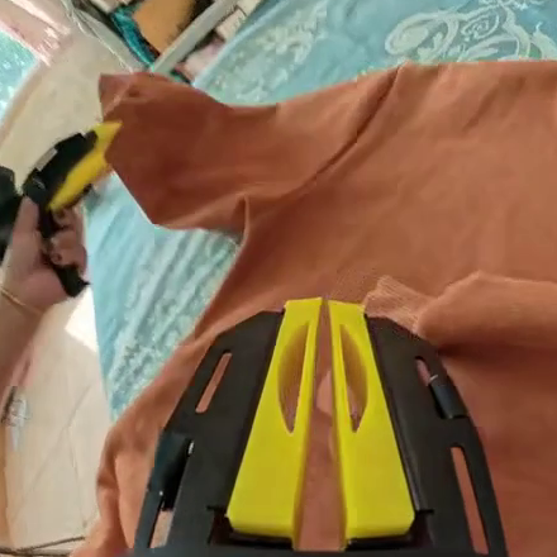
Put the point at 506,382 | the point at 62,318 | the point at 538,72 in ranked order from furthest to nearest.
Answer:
the point at 62,318, the point at 538,72, the point at 506,382

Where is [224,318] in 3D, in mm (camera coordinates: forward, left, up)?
(422, 65, -47)

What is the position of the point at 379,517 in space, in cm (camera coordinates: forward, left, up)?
(5.5, -1.8, -4.4)

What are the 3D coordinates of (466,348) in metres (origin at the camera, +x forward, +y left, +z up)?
(0.218, -0.129, -0.047)

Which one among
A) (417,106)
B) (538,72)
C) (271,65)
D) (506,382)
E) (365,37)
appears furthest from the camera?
(271,65)

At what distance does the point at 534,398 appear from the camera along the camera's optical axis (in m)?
0.17

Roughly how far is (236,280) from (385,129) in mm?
246

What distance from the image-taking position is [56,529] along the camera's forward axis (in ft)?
6.69

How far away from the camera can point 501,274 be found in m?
0.24

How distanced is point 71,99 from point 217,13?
2661 mm

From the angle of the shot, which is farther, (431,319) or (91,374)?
(91,374)

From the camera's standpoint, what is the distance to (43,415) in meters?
2.71

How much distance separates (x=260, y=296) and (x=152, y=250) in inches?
13.16

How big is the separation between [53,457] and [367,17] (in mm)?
3293

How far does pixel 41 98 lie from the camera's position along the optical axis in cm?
254.2

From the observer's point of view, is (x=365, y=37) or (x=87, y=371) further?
(x=87, y=371)

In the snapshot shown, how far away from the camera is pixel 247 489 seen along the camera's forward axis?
2.43 inches

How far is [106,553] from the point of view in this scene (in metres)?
0.37

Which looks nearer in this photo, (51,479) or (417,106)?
(417,106)

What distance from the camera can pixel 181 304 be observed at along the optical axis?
50.9 centimetres

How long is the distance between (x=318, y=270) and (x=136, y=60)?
2.76 metres

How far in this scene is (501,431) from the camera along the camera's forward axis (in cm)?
18.0

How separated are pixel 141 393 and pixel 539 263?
483mm
